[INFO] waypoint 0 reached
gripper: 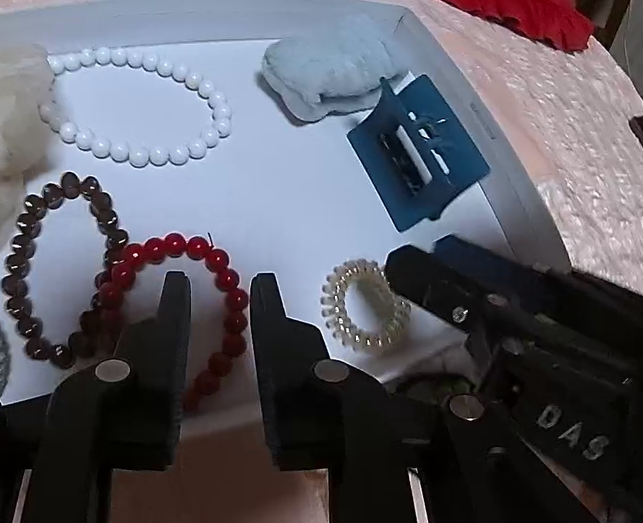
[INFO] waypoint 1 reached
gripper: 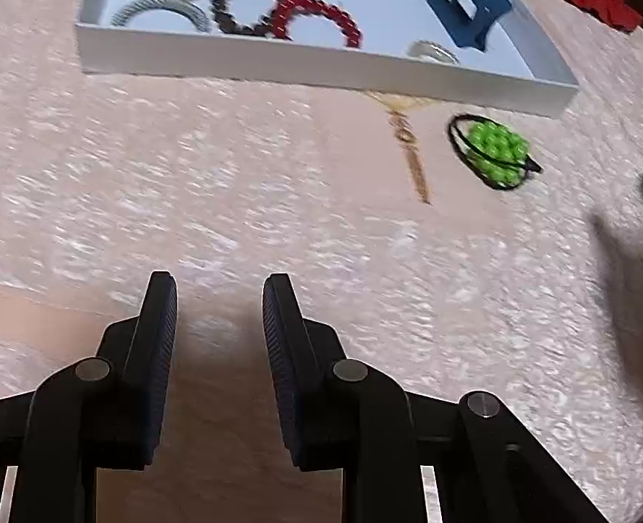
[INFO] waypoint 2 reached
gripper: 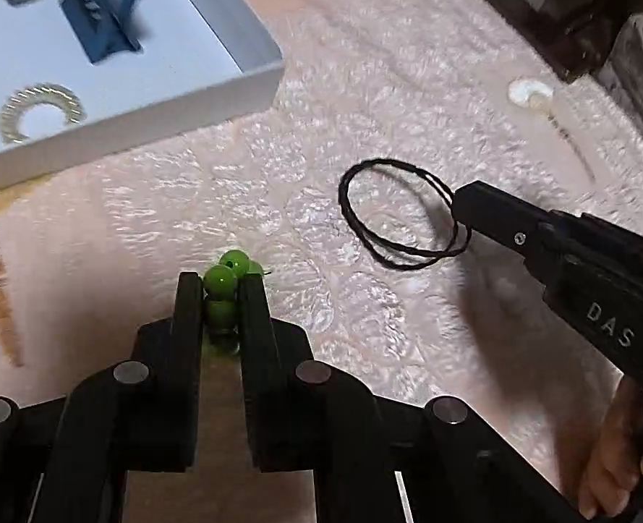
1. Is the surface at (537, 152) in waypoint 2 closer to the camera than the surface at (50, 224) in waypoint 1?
No
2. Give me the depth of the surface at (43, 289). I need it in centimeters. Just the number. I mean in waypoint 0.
15
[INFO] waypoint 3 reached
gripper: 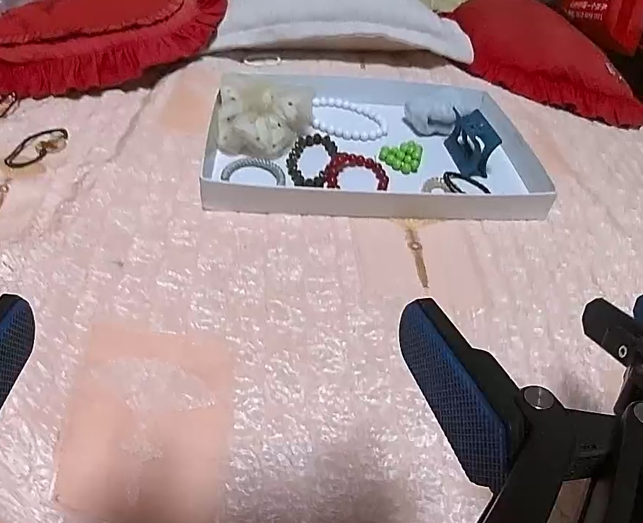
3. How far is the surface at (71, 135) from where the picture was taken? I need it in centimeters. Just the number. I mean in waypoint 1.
18
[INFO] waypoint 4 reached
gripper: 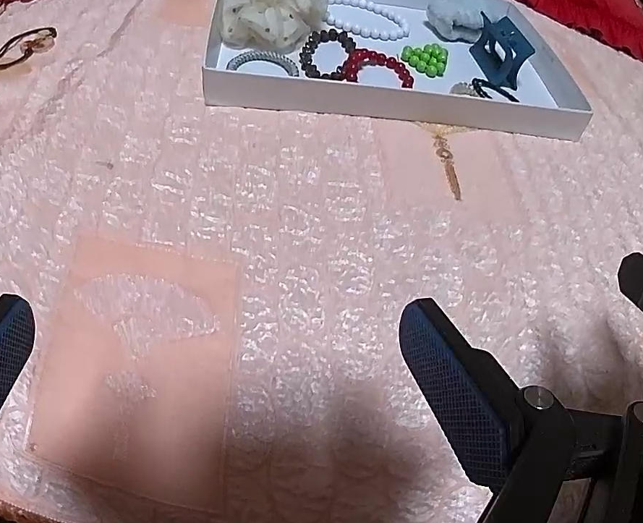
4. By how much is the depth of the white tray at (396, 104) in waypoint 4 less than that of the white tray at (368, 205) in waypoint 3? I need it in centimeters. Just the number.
6
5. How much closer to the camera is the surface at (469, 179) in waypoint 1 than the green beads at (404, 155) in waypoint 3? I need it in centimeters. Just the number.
19
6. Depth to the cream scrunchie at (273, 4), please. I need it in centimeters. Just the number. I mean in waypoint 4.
34
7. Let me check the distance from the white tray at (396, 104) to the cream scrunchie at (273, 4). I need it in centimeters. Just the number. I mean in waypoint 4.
15
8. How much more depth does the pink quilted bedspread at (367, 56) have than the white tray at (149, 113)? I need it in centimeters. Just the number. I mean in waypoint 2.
10
